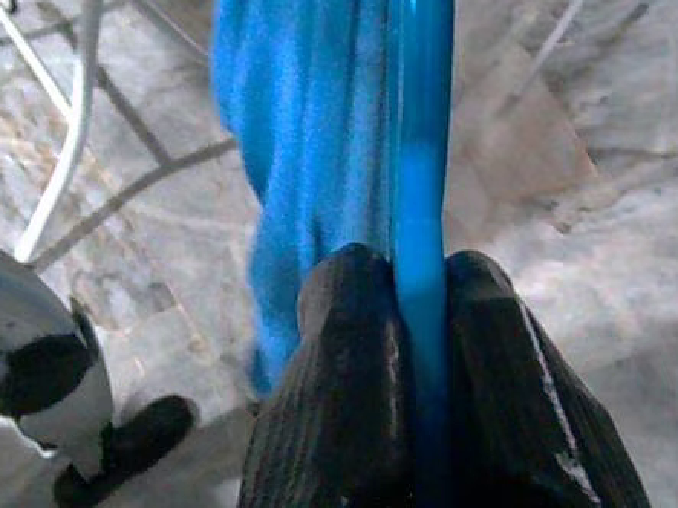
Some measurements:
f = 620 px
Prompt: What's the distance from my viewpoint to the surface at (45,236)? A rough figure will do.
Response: Around 97 centimeters

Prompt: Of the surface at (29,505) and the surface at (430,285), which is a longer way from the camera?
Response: The surface at (29,505)

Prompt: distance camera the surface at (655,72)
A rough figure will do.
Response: Around 113 centimeters

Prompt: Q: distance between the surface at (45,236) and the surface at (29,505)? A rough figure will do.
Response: Around 39 centimeters

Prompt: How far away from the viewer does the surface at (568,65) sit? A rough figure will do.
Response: Around 114 centimeters

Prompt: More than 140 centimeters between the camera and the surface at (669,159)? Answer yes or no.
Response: No

